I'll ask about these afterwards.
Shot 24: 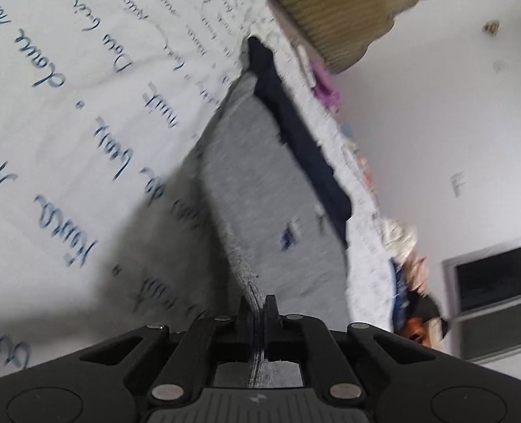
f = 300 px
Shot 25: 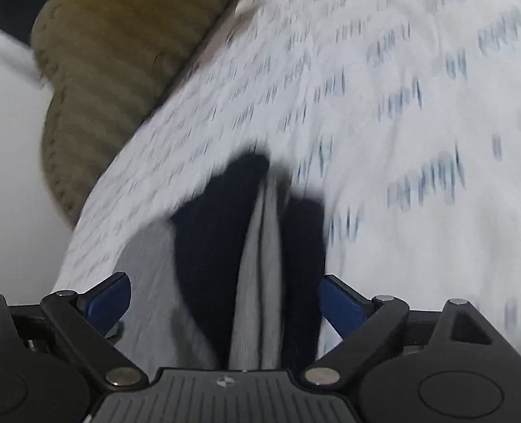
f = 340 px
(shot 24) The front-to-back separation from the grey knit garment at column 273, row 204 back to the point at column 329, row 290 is 0.1 m.
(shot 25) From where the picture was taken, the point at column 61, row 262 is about 1.1 m away.
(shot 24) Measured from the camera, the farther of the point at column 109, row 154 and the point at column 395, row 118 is the point at column 395, row 118.
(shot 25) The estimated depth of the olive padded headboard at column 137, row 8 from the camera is 1.0 m.
